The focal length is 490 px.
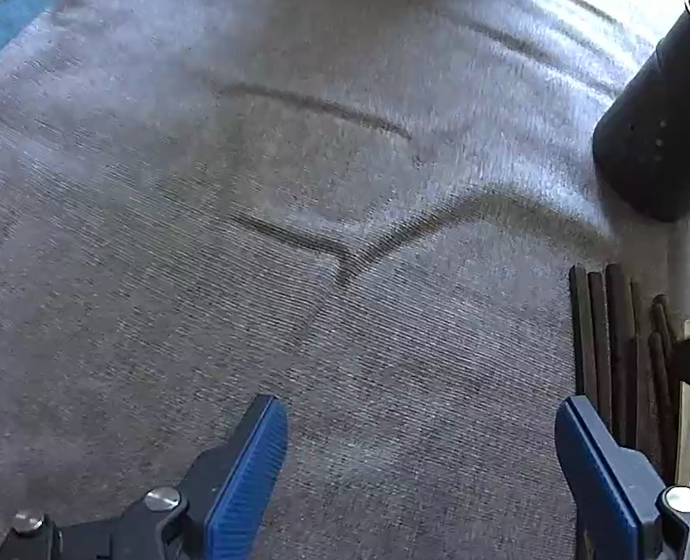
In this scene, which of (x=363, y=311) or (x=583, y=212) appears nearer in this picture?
(x=363, y=311)

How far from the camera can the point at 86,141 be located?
0.20m

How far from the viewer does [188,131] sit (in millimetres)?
204

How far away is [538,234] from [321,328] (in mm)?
107

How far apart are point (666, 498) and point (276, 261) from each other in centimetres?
15.1

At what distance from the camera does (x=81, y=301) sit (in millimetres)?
167

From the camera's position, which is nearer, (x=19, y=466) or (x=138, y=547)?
(x=138, y=547)

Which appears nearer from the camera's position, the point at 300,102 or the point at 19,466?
the point at 19,466

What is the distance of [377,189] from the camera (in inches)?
8.00

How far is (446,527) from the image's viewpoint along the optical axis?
15.0 centimetres

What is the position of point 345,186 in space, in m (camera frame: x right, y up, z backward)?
(0.000, 0.039, -0.202)

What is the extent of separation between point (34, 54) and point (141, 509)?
0.26 metres

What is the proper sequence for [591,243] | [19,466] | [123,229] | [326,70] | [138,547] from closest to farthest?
[138,547], [19,466], [123,229], [591,243], [326,70]

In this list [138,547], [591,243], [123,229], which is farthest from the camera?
[591,243]

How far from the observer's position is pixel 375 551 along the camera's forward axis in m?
0.14

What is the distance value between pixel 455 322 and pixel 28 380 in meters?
0.17

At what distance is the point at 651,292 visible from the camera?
20.1 cm

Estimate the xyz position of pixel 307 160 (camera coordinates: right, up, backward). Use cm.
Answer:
(-1.7, 5.1, -20.5)

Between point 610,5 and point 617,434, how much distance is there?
357mm

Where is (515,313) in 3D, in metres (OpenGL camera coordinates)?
(0.069, -0.014, -0.188)

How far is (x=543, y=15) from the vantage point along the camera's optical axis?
0.29m

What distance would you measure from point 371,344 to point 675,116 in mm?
170

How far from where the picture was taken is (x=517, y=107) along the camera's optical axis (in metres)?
0.24
